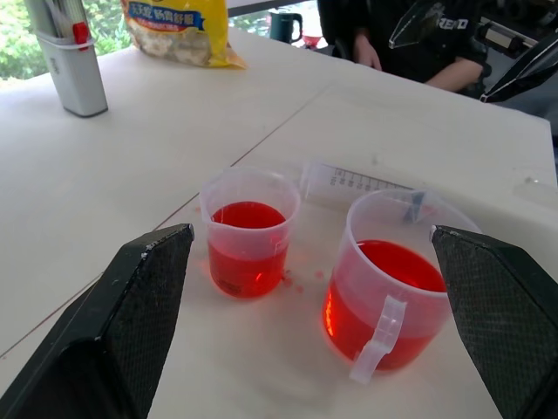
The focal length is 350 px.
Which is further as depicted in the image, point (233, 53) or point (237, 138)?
point (233, 53)

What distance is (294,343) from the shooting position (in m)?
0.267

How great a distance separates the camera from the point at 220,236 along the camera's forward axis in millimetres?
248

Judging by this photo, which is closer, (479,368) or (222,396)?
(479,368)

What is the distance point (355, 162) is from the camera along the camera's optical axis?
0.452 meters

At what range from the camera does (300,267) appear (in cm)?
32.0

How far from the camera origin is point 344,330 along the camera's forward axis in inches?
9.35

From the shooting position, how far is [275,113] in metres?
0.531

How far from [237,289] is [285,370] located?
7.2 centimetres

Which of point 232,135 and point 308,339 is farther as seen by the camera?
point 232,135

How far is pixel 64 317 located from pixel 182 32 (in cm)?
61.9

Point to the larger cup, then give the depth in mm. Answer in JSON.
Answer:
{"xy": [398, 289], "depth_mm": 189}

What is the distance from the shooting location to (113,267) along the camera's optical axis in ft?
0.229

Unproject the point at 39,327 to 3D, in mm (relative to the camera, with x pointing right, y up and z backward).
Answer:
(-179, -87, -258)

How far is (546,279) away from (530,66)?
0.197 meters

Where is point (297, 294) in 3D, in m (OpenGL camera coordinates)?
(0.018, -0.071, -0.298)

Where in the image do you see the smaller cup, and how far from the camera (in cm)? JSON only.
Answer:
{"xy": [251, 231], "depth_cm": 23.6}

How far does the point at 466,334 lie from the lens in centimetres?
8.3

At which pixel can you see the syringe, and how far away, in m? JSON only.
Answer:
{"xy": [365, 183], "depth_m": 0.365}

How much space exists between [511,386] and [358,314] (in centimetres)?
15.6
